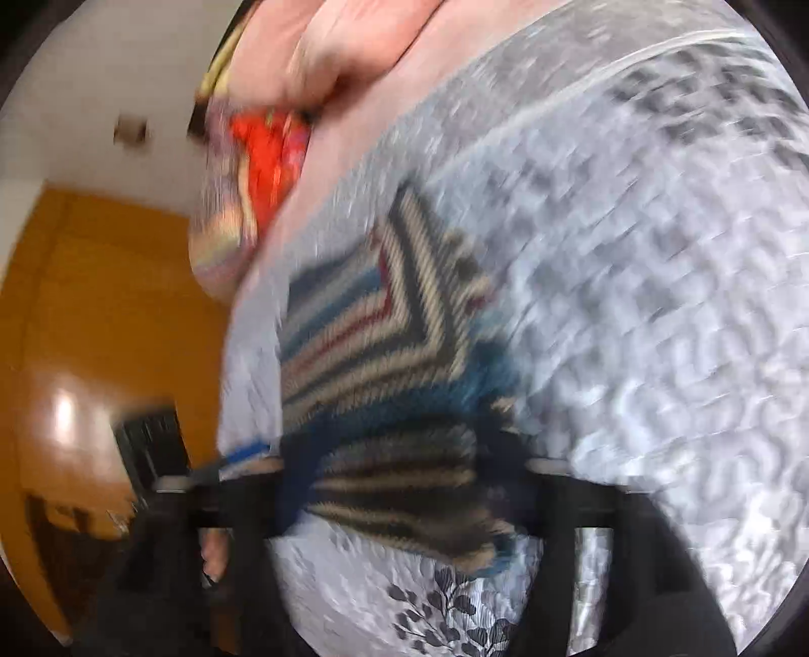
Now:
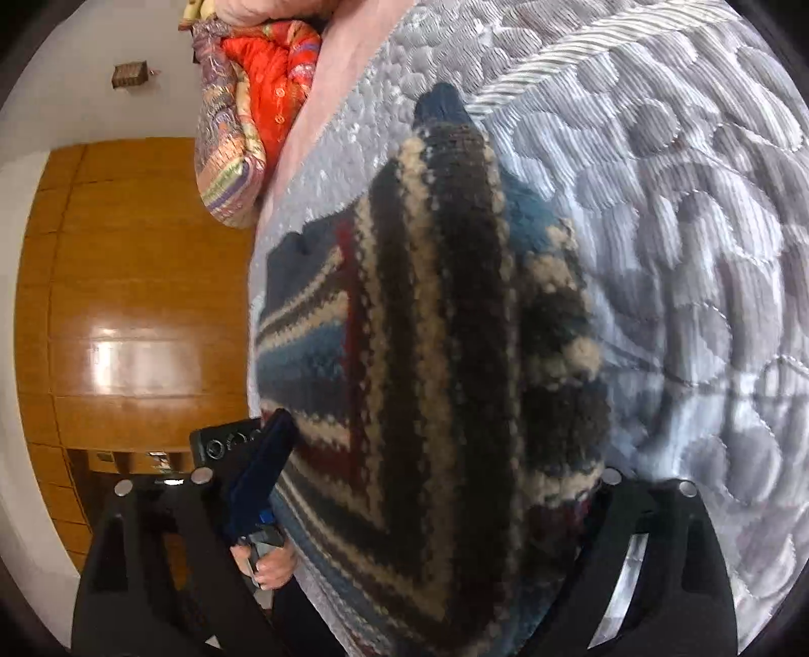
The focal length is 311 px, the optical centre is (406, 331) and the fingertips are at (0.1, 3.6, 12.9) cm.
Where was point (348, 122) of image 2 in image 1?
[343, 198]
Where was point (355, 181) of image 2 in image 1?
[350, 237]
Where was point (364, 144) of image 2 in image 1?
[358, 212]
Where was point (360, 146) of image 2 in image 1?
[355, 214]
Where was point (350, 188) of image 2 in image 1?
[346, 242]
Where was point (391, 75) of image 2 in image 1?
[378, 168]
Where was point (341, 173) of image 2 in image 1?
[337, 232]
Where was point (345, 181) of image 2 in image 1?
[341, 238]
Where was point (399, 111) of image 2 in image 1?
[382, 191]
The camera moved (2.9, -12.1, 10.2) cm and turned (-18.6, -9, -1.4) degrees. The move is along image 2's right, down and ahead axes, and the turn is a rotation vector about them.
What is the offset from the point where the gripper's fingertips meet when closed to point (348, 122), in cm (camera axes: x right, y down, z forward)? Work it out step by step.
Same point in image 1: (343, 198)
Lens distortion: too large to triangulate
Depth by eye ≈ 24.3 cm
Right of the camera ≈ -5.5 cm
Down from the camera ≈ -19.9 cm
From the fingertips = (right, down, depth) − fingertips = (-5.5, -19.9, 24.3) − (0.1, 3.6, 12.9) = (-5.6, -23.5, 11.4) cm
Is that point where the fingertips would close? no
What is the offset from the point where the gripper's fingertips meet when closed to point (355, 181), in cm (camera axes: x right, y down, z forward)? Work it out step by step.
Same point in image 1: (350, 237)
Lens distortion: too large to triangulate
Depth by eye ≈ 21.1 cm
Right of the camera ≈ -3.8 cm
Down from the camera ≈ -11.2 cm
From the fingertips = (right, down, depth) − fingertips = (-3.8, -11.2, 21.1) − (0.1, 3.6, 12.9) = (-3.9, -14.8, 8.2) cm
Is that point where the fingertips would close? no
